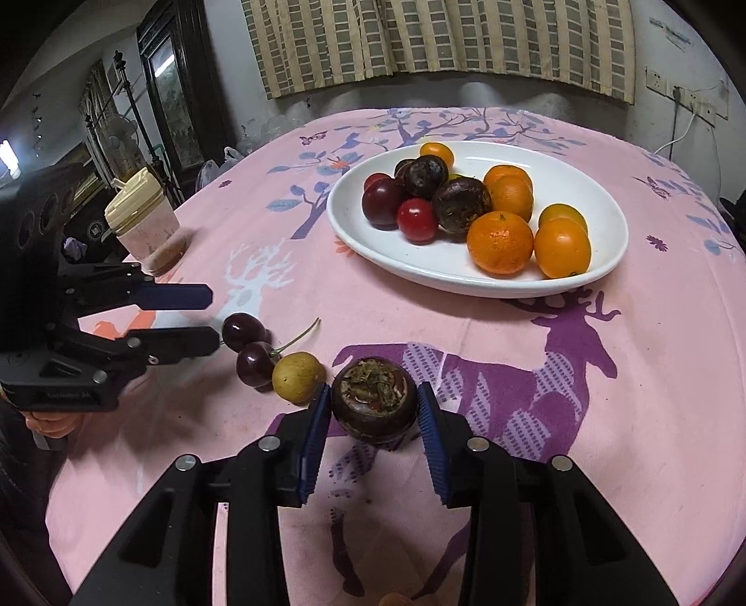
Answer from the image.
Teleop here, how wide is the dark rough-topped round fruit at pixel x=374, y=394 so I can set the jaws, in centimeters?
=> 3.5 centimeters.
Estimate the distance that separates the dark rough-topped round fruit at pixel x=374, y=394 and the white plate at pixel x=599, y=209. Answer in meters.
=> 0.246 meters.
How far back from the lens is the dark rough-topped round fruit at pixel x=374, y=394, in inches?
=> 4.3 inches.
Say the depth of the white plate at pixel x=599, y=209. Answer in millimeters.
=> 182 millimeters.
